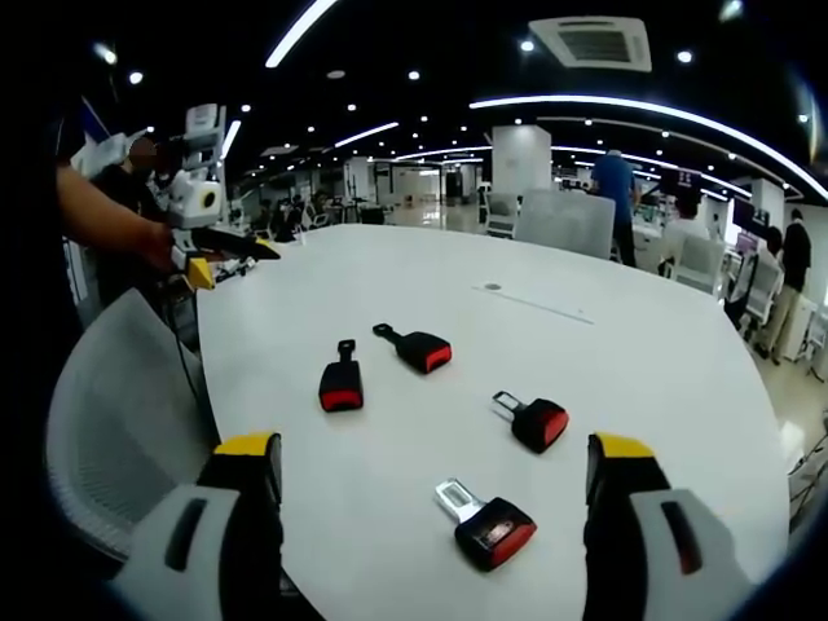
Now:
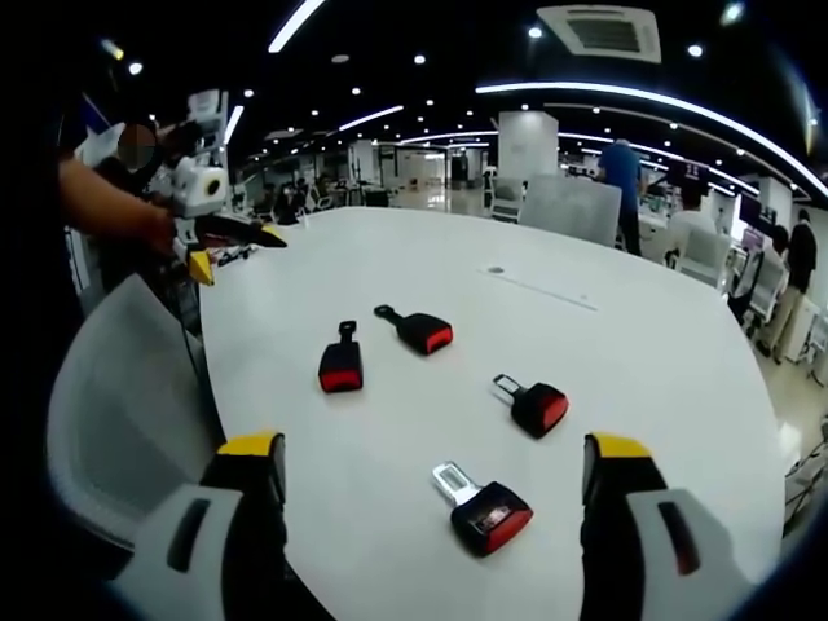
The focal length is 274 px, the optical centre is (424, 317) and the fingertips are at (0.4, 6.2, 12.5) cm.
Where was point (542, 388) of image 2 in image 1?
[542, 404]
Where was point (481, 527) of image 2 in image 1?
[485, 542]
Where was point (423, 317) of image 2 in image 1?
[422, 336]
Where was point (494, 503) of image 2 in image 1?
[498, 519]
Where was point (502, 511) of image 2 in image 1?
[506, 526]
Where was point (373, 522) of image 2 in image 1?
[376, 539]
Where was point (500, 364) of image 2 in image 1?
[499, 379]
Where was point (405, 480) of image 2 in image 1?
[407, 498]
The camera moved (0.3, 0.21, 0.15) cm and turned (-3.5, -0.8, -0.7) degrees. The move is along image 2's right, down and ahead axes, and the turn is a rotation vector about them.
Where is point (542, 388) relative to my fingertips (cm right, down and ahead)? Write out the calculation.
Same point in image 1: (542, 404)
Lens distortion: small
Corrected for the turn = (542, 404) rotated by (3.5, 0.8, 0.7) degrees = (543, 388)
Disparity in x = 543 - 542 = 1 px, too small to triangulate
Depth ≈ 25.6 cm
Right of the camera ≈ 12.1 cm
Down from the camera ≈ 7.3 cm
From the fingertips = (right, down, depth) - fingertips = (12.1, 7.3, 25.6) - (0.4, 6.2, 12.5) = (11.7, 1.1, 13.1) cm
Is that point where the fingertips would close? no
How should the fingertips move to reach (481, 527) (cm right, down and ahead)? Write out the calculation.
Same point in image 1: (485, 542)
Lens distortion: too large to triangulate
Depth ≈ 14.3 cm
Right of the camera ≈ 3.8 cm
Down from the camera ≈ 14.3 cm
From the fingertips = (right, down, depth) - fingertips = (3.8, 14.3, 14.3) - (0.4, 6.2, 12.5) = (3.4, 8.1, 1.8) cm
Is that point where the fingertips would close? no
